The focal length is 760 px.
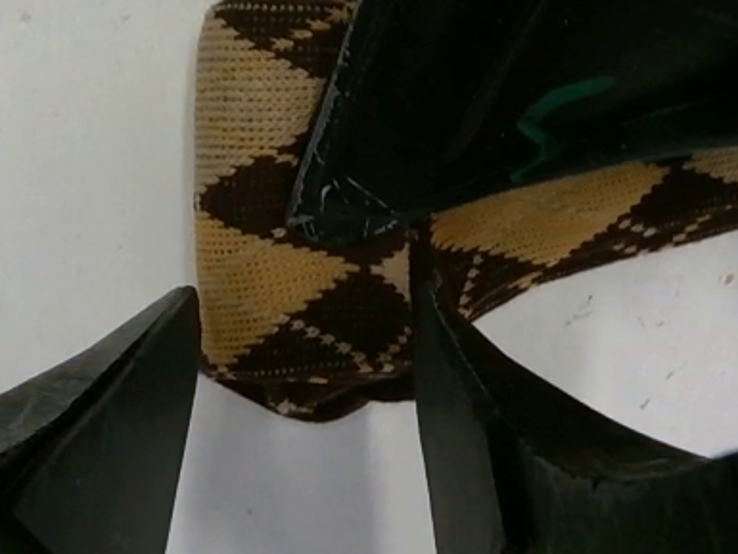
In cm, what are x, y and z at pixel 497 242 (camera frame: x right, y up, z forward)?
(3.0, 0.8, 17.9)

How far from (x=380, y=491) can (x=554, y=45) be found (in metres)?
0.13

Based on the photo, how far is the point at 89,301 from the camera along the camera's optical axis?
179 millimetres

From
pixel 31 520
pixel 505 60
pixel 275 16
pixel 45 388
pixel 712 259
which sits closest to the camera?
pixel 31 520

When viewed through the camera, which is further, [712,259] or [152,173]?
[712,259]

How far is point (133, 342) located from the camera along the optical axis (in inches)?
4.43

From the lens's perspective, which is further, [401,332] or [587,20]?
[401,332]

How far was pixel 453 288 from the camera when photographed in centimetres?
18.1

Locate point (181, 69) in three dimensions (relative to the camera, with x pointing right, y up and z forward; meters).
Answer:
(-0.042, 0.046, 0.164)

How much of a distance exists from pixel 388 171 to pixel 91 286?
0.08 meters

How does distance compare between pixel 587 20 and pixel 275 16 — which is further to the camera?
pixel 275 16

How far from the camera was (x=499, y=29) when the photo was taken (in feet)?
0.38

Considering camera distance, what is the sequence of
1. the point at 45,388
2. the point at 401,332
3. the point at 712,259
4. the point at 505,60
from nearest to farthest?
the point at 45,388 → the point at 505,60 → the point at 401,332 → the point at 712,259

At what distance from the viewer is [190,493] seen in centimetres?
20.0

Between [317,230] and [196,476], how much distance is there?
0.09m

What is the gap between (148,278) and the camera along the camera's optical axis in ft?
0.59

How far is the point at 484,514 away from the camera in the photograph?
0.264 feet

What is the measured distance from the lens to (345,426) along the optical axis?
0.656 ft

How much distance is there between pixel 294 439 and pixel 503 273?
0.227 ft

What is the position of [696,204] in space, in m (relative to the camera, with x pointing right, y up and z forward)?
(0.077, 0.017, 0.181)

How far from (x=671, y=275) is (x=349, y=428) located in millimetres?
92

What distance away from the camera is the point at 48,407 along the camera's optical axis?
0.09 meters

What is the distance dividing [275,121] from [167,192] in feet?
0.13
